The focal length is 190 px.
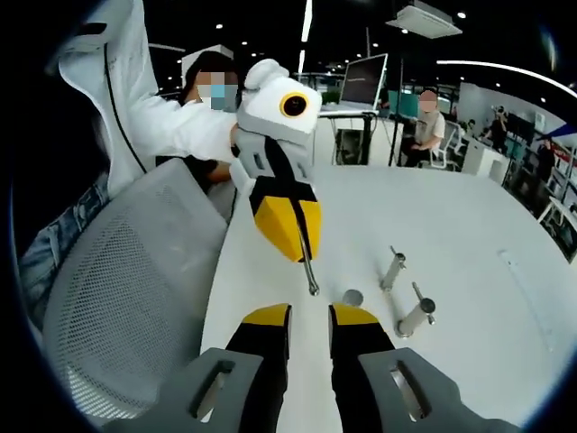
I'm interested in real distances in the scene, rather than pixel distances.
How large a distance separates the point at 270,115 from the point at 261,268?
0.672ft

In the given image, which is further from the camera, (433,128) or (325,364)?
(433,128)

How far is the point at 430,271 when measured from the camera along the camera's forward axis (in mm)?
247

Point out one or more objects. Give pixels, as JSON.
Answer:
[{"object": "grey mesh chair", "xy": [118, 299]}, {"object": "cotter pin", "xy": [308, 263]}]

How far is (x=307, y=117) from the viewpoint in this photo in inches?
6.72

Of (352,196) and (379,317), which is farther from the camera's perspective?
(352,196)

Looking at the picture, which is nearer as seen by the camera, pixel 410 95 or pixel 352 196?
pixel 352 196

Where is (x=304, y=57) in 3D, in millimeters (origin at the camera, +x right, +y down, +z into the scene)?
(125, -4167, 3558)

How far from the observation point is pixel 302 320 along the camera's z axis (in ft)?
0.68

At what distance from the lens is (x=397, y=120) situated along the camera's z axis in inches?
58.78

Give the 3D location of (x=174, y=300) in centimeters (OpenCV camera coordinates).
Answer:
(-18.2, 11.6, 21.9)

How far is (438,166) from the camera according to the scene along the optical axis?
182.7cm

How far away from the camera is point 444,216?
36.0 cm

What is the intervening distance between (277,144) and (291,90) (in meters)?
0.06

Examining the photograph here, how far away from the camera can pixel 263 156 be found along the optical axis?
0.524 ft

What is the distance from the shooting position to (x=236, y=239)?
324 mm

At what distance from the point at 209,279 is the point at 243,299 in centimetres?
9.5

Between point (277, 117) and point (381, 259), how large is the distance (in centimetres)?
24.6
